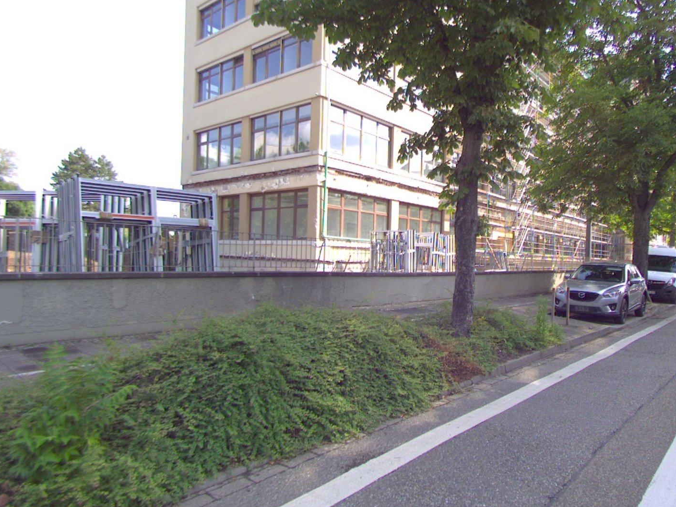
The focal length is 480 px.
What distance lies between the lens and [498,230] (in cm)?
3772

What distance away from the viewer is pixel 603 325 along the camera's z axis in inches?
433

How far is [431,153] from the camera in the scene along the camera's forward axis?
9.08 metres

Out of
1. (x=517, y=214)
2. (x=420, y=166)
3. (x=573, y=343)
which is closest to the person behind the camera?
(x=573, y=343)

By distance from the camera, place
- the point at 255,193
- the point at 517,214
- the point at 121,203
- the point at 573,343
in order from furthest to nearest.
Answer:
the point at 517,214 → the point at 255,193 → the point at 121,203 → the point at 573,343

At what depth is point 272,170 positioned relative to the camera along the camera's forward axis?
83.0ft

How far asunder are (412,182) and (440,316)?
20899 mm

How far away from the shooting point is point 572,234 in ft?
161

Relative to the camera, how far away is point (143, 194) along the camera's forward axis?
9.36 metres

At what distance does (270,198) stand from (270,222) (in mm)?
1325

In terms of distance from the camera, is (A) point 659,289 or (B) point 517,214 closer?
(A) point 659,289

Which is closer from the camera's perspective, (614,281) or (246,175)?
(614,281)

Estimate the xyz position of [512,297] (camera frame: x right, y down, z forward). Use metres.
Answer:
(6.71, 1.62, 17.82)

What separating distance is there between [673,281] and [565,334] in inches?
536

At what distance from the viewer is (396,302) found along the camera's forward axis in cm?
1292

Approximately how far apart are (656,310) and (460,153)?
12.5m

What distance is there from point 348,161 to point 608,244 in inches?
1995

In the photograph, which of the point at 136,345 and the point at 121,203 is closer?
the point at 136,345

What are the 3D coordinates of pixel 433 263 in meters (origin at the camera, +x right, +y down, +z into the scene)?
(2.97, 0.29, 14.44)

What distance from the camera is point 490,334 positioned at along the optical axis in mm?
7630

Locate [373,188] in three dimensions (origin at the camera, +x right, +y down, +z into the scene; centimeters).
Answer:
(196, -345, 2601)

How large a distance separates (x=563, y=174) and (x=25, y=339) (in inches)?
573

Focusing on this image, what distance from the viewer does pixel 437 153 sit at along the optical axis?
29.7 feet
